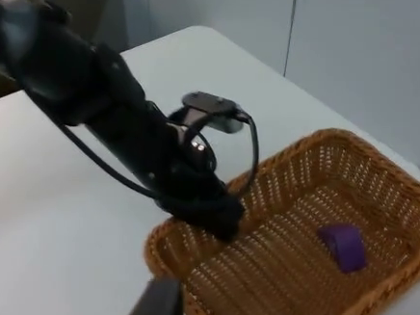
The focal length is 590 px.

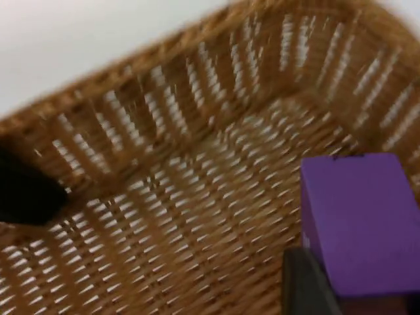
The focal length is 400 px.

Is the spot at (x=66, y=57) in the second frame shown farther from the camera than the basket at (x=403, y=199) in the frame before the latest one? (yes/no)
No.

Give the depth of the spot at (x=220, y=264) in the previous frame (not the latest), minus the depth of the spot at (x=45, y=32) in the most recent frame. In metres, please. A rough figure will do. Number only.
0.21

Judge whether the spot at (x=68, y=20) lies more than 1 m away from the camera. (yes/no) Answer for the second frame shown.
No.

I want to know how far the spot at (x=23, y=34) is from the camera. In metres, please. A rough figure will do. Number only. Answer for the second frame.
0.47

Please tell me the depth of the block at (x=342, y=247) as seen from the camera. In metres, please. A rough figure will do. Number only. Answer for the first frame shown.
0.66

